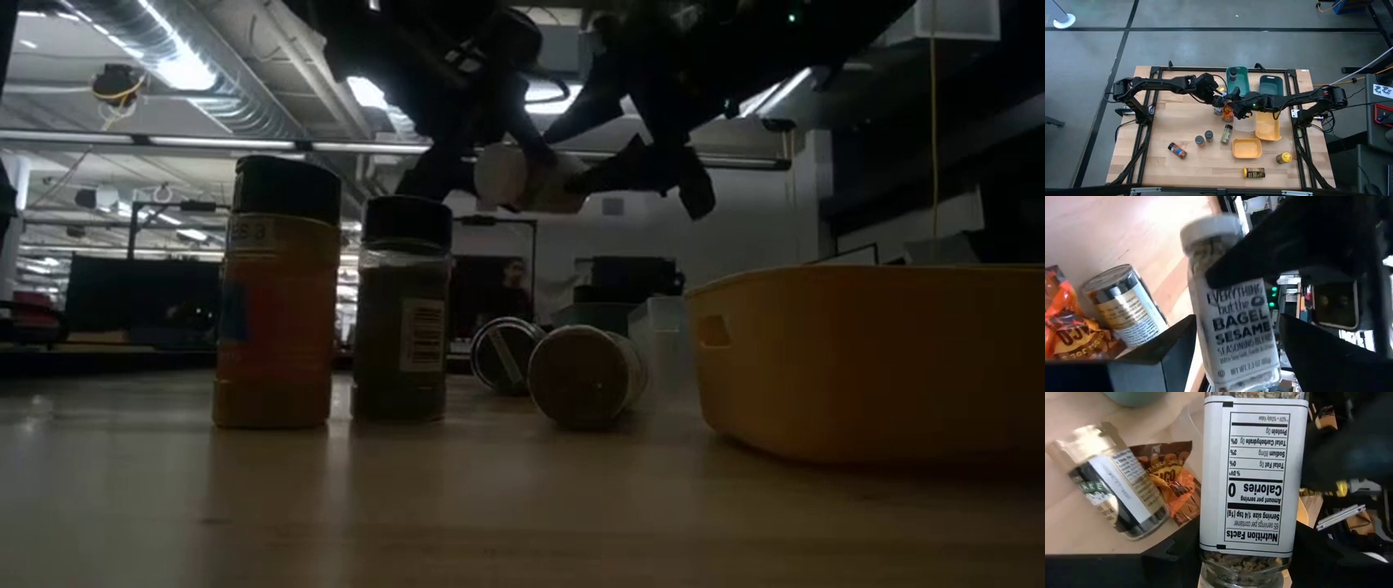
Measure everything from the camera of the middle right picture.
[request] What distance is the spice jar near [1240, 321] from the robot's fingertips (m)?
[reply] 0.006
